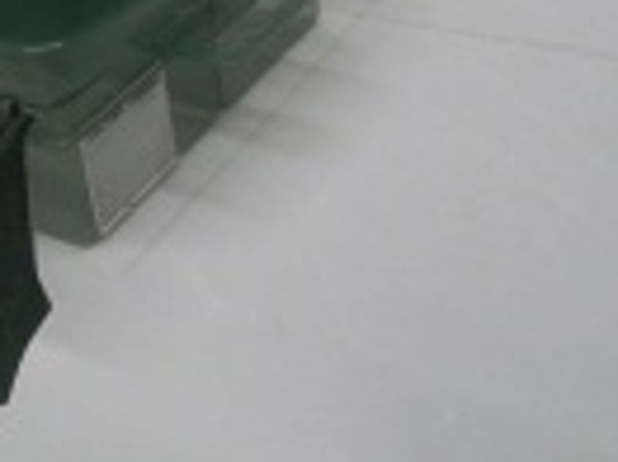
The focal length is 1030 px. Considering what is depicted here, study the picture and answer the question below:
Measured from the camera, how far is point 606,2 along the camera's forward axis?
12.91 inches

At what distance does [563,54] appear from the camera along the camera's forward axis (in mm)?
306

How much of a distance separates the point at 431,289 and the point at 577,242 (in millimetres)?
38

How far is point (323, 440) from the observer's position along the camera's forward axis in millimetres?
203

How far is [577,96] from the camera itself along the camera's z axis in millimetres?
289

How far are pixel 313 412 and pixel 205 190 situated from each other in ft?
0.259

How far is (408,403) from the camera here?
20.8 cm

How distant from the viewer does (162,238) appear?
251 mm

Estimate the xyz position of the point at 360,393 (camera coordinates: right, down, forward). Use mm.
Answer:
(10, 32, 211)

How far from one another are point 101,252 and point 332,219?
0.057m

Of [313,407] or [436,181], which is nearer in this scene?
[313,407]

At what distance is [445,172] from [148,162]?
76 millimetres

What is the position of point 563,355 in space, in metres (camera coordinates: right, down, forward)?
(0.052, 0.025, 0.215)

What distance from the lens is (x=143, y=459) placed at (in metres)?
0.201

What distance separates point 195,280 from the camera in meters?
0.239

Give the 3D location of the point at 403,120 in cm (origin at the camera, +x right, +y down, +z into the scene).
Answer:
(2.6, -3.1, 28.4)

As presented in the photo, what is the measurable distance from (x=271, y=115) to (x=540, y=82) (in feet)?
0.255

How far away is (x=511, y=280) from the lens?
0.234 meters

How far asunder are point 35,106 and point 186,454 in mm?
82
